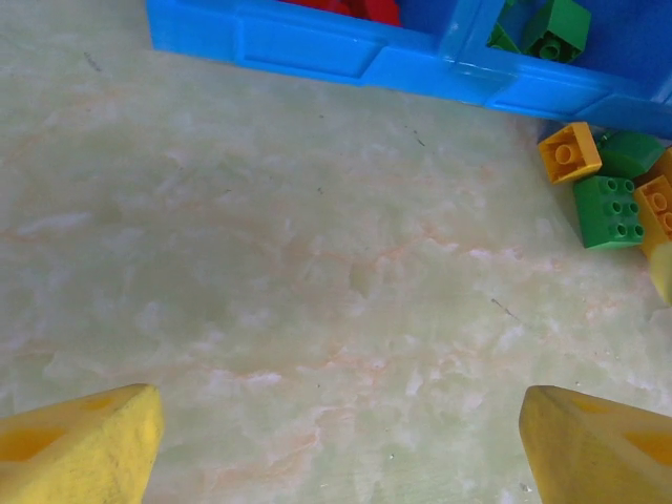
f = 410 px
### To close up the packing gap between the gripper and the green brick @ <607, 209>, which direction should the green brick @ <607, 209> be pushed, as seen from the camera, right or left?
left

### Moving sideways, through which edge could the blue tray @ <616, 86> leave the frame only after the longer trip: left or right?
left

